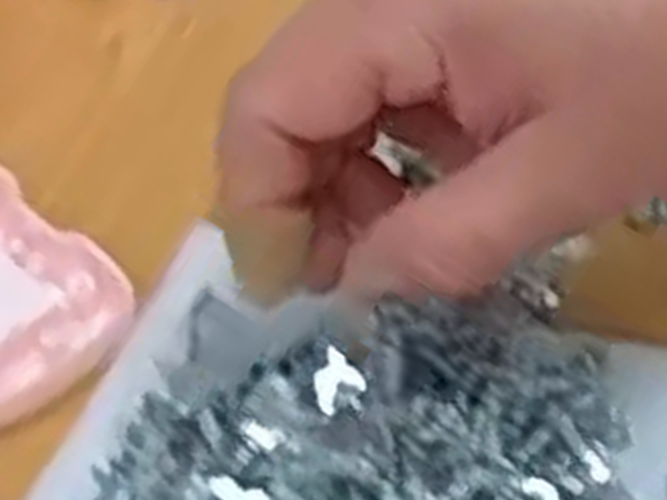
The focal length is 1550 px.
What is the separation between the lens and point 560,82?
0.972 feet

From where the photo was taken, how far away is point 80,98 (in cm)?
49.3

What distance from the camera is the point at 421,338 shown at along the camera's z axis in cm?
36.6

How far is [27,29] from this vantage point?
0.507m

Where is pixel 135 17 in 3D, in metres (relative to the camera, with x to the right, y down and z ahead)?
(-0.063, -0.075, 0.504)

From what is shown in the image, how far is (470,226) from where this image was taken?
0.308m

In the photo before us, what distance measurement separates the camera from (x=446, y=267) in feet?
1.027

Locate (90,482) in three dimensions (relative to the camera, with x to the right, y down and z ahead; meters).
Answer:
(-0.054, 0.052, 0.359)

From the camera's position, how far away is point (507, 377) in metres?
0.358

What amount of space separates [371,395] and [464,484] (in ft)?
0.106

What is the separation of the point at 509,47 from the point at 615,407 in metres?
0.107

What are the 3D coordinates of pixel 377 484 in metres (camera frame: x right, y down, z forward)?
(0.009, 0.049, 0.329)

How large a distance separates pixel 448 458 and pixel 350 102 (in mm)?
80

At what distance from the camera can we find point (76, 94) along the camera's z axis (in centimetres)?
49.5

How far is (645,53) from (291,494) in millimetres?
119

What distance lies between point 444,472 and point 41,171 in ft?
0.667

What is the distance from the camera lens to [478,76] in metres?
0.298
